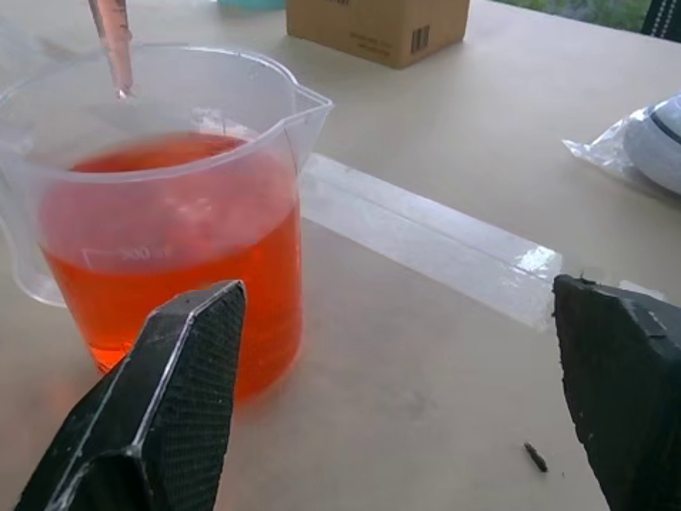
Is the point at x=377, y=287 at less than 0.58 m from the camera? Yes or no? yes
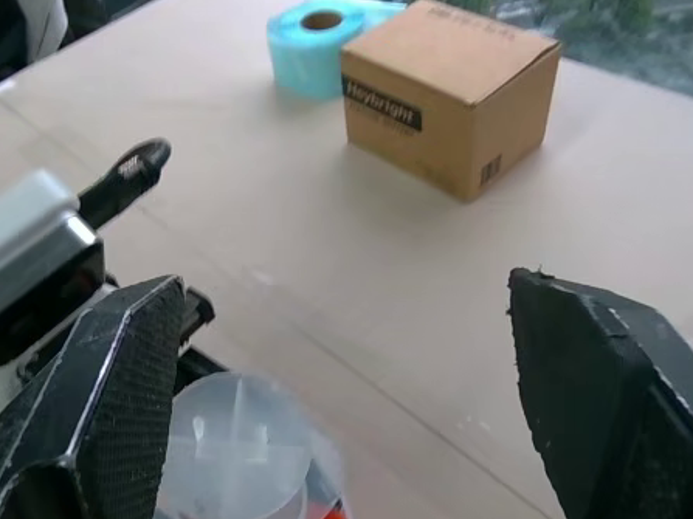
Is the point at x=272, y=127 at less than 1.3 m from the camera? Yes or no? yes
